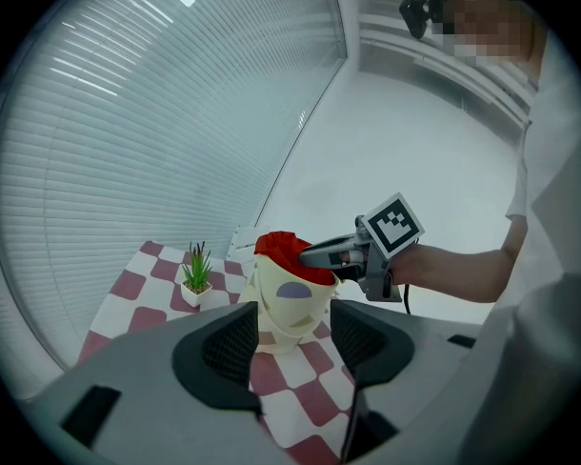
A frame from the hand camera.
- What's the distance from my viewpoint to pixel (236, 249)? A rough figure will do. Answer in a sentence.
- The image puts pixel (236, 249) at a depth of 70 cm.
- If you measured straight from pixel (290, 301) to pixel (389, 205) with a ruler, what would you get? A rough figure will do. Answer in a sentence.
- Taking depth into account, pixel (290, 301) and pixel (389, 205) are 20 cm apart.
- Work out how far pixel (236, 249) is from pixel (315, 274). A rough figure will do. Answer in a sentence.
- A string stretched from pixel (236, 249) to pixel (315, 274) would measure 50 cm.
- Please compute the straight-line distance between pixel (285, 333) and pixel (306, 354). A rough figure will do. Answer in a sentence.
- The 3D distance between pixel (285, 333) and pixel (306, 354) comes to 12 cm.
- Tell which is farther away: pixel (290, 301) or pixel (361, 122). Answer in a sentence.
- Of pixel (290, 301) and pixel (361, 122), the camera is farther from pixel (361, 122).
